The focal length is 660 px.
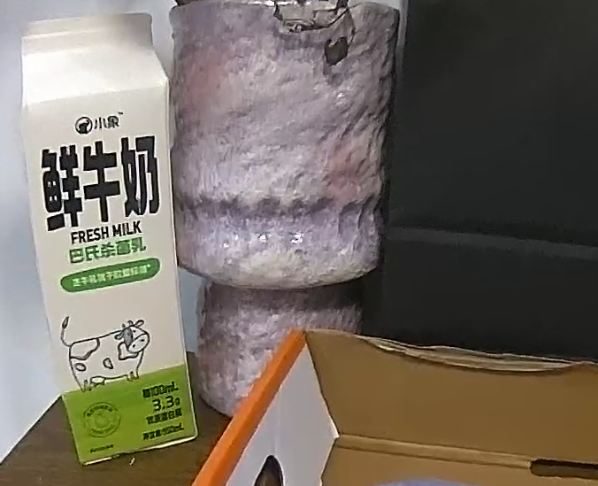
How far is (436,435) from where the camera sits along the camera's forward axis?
1.127 feet

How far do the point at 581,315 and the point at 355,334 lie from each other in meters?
0.12

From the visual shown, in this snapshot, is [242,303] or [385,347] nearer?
[385,347]

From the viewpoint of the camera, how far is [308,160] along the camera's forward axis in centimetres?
32.0

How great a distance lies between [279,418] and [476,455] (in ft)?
0.40

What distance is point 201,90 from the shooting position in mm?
322

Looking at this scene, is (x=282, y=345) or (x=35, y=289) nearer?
(x=282, y=345)

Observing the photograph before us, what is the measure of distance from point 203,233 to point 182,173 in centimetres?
3.3

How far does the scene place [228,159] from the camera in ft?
1.06

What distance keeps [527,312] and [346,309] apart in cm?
9.8

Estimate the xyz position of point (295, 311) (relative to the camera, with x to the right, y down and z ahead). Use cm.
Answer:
(-0.2, 3.6, 35.6)

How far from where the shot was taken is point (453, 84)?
311 millimetres

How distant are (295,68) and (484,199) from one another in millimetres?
113

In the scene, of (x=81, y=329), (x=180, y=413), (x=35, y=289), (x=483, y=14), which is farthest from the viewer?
(x=35, y=289)

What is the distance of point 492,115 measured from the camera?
310mm

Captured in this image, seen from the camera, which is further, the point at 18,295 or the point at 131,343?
the point at 18,295

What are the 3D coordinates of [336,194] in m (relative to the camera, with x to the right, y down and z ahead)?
(0.018, -0.024, 0.331)

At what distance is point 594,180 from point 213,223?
0.635 feet

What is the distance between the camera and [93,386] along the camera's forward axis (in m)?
0.33

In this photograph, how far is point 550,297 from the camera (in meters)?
0.32

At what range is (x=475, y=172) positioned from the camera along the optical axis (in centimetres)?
31.9

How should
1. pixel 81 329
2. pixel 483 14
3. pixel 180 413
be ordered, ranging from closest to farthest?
pixel 483 14
pixel 81 329
pixel 180 413

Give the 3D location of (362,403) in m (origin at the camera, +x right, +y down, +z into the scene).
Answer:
(0.033, 0.086, 0.348)
